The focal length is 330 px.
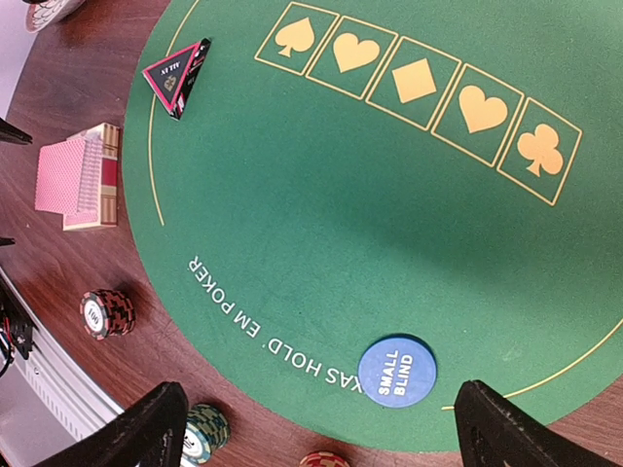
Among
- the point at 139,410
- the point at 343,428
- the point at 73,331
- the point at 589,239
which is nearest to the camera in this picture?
the point at 139,410

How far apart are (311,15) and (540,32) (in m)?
0.163

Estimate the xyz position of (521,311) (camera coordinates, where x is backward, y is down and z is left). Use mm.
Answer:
(-168, 48, -123)

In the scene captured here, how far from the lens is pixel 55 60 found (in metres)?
0.304

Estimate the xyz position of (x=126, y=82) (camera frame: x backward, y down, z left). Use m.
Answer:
(-0.256, -0.142, 0.181)

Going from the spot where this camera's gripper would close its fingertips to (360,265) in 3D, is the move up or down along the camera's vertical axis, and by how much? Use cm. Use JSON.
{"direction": "up", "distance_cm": 3.4}

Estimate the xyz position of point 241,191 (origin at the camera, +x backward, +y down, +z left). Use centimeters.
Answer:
(-21.6, -2.7, 5.0)

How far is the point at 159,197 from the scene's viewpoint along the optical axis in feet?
0.778

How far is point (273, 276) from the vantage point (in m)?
0.210

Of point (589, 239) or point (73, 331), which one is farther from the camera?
point (73, 331)

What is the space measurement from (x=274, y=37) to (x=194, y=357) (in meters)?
0.248

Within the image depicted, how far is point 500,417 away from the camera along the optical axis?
0.069 meters

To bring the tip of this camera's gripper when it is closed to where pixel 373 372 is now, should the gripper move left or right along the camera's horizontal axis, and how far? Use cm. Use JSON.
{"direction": "right", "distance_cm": 3.3}

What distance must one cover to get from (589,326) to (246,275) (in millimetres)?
230

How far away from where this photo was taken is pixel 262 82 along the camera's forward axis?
0.213 metres

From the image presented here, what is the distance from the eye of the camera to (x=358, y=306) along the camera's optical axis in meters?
0.195

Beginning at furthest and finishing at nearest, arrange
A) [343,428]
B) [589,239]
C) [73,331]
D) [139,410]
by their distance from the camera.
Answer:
[73,331], [343,428], [589,239], [139,410]

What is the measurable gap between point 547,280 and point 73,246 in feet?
1.322

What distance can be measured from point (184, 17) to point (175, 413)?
0.982 feet

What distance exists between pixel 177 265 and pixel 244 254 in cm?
5.9

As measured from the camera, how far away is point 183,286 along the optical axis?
0.230 m

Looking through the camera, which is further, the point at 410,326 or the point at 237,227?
the point at 237,227

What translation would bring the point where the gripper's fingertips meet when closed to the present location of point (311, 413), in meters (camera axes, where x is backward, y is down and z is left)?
(-0.111, 0.071, 0.005)

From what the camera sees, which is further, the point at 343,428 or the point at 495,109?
the point at 343,428

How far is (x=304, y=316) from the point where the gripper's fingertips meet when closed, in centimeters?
11.3

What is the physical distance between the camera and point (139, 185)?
0.243m

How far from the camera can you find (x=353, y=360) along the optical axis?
0.195 metres
